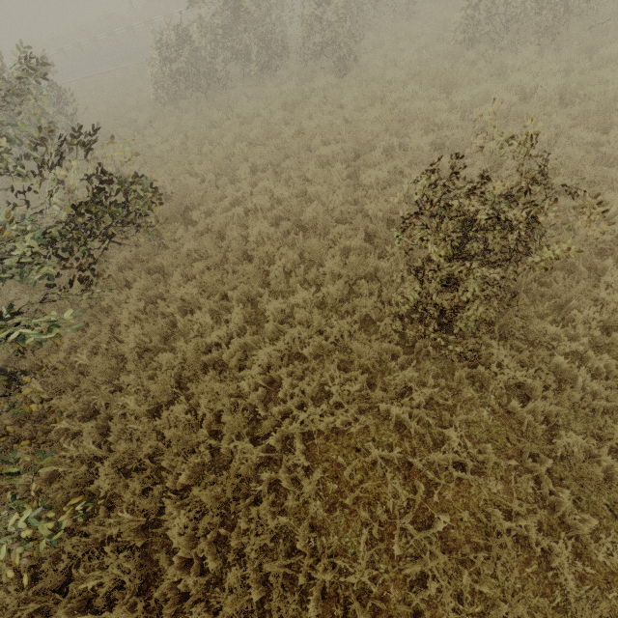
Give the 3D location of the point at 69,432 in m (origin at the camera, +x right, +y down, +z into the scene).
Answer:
(-4.40, 2.26, 5.66)

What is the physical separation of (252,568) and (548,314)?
5819mm

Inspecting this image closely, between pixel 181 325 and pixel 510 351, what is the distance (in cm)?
605

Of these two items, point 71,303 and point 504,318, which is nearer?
point 504,318

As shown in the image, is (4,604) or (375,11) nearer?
(4,604)

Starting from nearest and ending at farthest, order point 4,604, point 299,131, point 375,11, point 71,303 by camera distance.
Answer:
point 4,604
point 71,303
point 299,131
point 375,11

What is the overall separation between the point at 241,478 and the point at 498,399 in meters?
4.06

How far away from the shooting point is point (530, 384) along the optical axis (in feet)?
14.4

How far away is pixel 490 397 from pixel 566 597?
220 cm

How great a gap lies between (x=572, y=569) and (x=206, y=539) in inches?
174

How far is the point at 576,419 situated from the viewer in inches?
166

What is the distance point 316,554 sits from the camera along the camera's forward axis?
4039 mm

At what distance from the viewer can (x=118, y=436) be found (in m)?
5.43

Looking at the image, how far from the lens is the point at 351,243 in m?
6.63

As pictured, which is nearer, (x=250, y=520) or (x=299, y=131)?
(x=250, y=520)

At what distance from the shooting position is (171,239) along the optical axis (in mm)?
8680

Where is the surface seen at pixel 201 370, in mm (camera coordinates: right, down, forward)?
(-2123, 1209, 6094)

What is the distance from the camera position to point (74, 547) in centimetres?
444

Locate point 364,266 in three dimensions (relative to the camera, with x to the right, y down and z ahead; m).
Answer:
(1.11, -0.84, 6.17)

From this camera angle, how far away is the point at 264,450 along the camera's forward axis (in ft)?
16.0

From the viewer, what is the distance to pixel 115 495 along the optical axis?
504 cm

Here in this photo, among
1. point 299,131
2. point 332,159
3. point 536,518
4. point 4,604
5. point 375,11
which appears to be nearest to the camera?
point 536,518

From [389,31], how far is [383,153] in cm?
961
